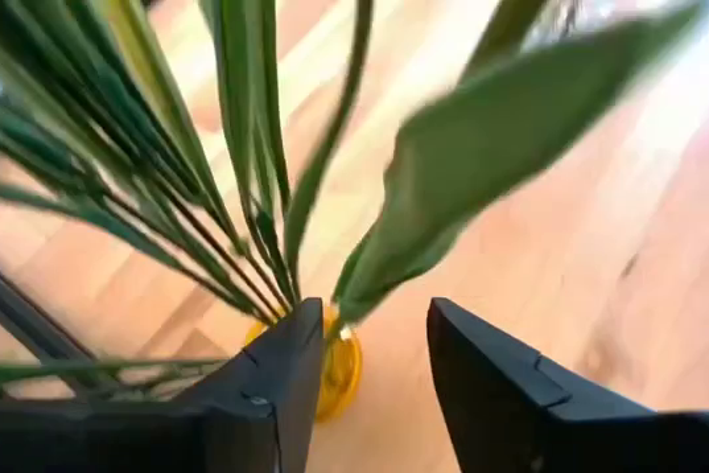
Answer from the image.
<question>tcp to the yellow vase at [343, 387] along the approach axis, how far
Use a full sentence.</question>
<answer>Along the gripper's pointing direction, the yellow vase at [343, 387] lies ahead of the fingertips by 14.3 cm.</answer>
